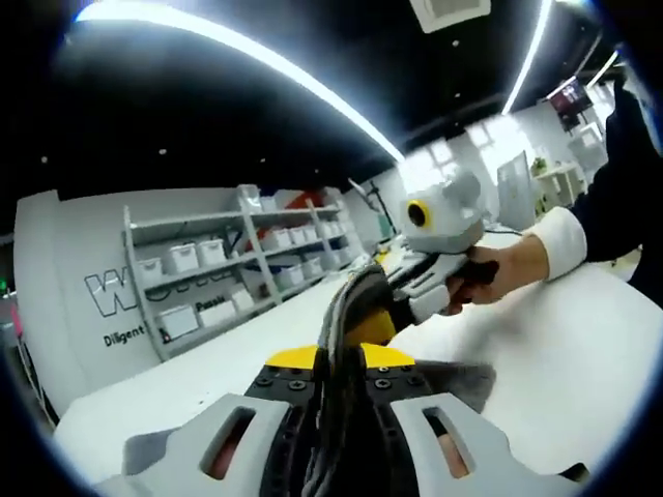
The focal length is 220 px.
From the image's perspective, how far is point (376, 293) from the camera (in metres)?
0.16

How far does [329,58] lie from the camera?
186.4cm

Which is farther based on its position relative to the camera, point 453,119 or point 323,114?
point 453,119

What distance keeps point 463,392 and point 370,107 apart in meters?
3.93

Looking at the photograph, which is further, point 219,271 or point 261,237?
point 261,237

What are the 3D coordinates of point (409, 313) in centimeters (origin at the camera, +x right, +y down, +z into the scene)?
(5.8, 5.1, 16.1)

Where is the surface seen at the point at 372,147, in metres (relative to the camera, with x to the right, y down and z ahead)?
(0.847, -2.281, 4.614)

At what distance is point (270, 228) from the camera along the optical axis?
3758 millimetres

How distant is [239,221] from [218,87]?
1.75m

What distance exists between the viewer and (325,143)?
3.72 m

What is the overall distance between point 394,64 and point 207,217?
3151mm

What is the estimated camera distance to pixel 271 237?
10.016 feet

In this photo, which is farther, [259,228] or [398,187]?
[398,187]

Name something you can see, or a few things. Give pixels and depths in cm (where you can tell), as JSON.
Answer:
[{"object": "shelf", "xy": [215, 266], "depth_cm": 199.4}, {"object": "white worktop", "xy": [539, 362]}, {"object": "grey towel", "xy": [350, 307], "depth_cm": 14.7}]

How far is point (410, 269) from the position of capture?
20.5 centimetres

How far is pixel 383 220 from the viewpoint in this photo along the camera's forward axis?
2.22m

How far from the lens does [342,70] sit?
2.15 meters

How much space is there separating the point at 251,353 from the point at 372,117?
13.422 feet
